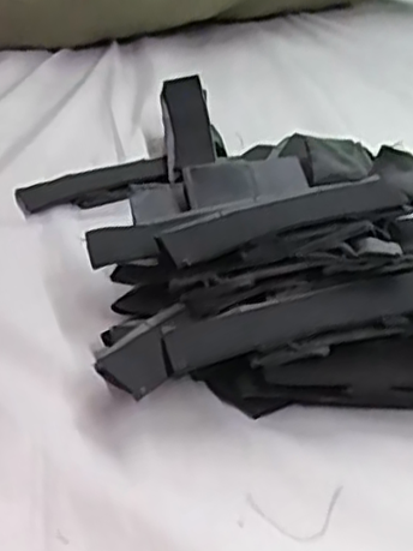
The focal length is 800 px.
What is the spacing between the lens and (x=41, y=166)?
741 mm

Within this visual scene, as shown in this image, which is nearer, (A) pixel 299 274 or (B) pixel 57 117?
(A) pixel 299 274

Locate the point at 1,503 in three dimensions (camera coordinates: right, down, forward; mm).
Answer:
(-113, 126, 446)

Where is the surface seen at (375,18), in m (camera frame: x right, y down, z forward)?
(0.242, -0.368, 1.134)

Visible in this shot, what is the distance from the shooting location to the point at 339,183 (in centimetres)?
60.1

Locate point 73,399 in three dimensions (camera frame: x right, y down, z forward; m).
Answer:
(-0.086, 0.080, 0.520)

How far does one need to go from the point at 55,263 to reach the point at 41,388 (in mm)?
139

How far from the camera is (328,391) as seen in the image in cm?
50.7

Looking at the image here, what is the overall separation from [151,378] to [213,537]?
98 millimetres

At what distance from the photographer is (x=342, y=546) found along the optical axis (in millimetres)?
445

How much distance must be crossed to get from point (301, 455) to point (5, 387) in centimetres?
19.0

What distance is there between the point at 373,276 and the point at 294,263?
51 millimetres

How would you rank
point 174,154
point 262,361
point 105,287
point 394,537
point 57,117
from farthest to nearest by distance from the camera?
point 57,117, point 174,154, point 105,287, point 262,361, point 394,537

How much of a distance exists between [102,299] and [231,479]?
17.6 cm

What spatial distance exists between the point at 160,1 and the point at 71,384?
0.613 meters

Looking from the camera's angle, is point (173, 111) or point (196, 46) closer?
point (173, 111)

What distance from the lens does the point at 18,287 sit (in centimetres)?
58.6

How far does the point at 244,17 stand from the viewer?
1.079 metres

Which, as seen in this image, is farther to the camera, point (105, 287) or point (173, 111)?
point (173, 111)

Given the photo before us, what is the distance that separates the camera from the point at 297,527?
452mm

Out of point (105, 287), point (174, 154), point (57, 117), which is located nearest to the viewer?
point (105, 287)

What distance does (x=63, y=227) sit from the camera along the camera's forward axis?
2.221 ft

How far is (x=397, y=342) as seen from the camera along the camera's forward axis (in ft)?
1.684
